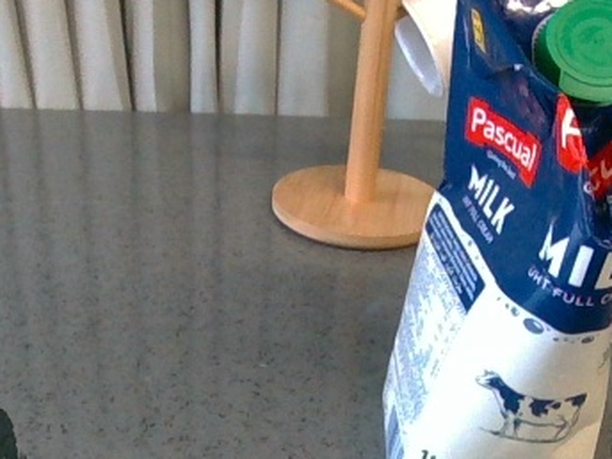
How far apart are the jaw tips and the green cap seen at [596, 41]?
Options: 7 centimetres | 5 centimetres | 16 centimetres | 11 centimetres
16 centimetres
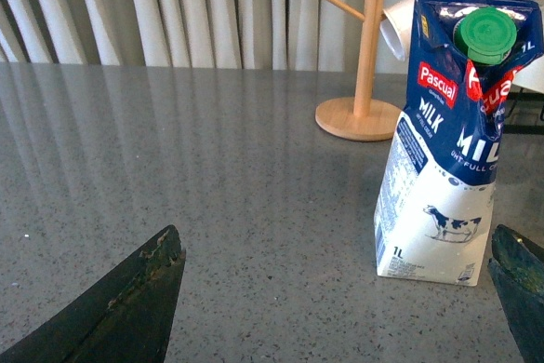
How far apart are the jaw tips and the green cap seen at [485, 34]?
Options: 139 centimetres | 33 centimetres | 67 centimetres | 16 centimetres
16 centimetres
